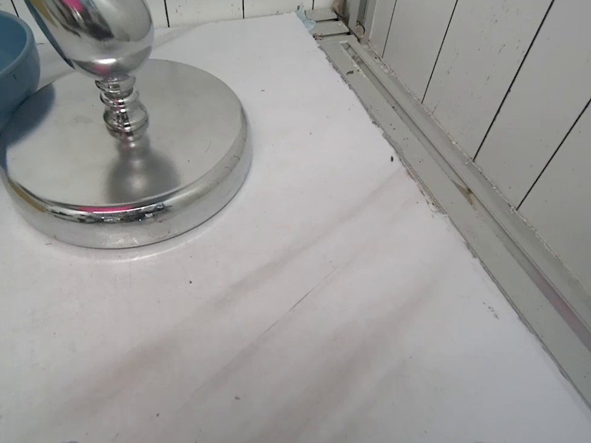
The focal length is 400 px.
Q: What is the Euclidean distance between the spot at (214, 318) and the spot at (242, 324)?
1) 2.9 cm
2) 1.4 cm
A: 2
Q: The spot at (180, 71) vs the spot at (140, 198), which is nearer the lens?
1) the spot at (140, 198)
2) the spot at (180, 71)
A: 1
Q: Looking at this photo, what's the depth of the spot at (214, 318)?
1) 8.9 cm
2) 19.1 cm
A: 2
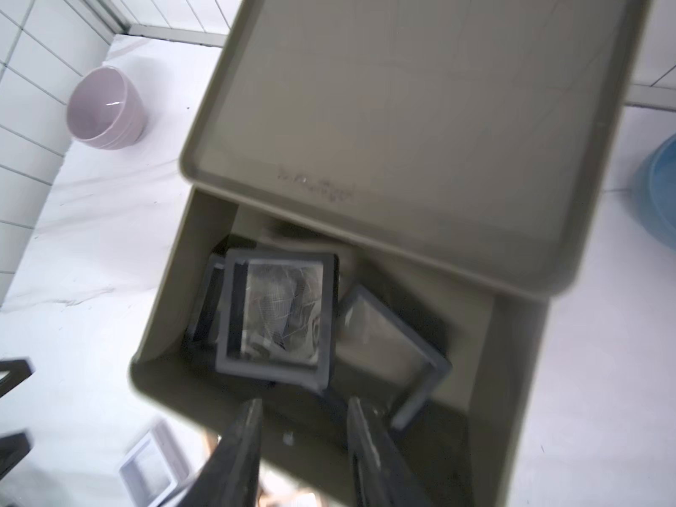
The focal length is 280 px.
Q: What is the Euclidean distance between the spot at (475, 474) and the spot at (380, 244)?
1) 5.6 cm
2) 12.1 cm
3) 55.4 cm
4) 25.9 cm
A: 2
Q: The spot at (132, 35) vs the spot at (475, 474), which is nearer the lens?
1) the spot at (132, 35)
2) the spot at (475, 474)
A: 2
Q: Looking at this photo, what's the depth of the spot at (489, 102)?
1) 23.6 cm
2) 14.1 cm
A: 2
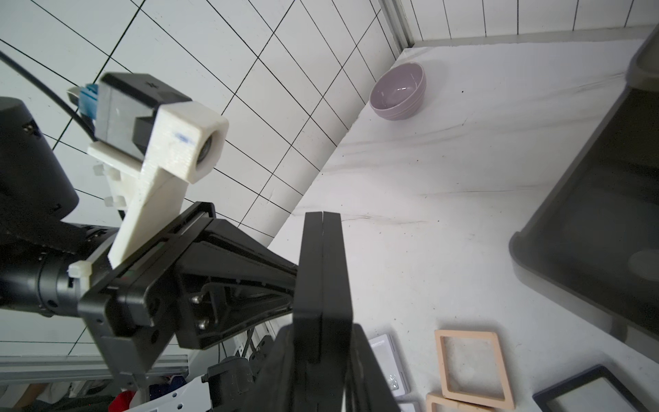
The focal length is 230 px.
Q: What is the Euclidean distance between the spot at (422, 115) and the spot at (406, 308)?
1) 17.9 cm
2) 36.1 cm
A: 2
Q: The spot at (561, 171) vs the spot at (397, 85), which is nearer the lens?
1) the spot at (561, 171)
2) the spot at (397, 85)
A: 1
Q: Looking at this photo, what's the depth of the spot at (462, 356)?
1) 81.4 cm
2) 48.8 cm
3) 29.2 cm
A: 3
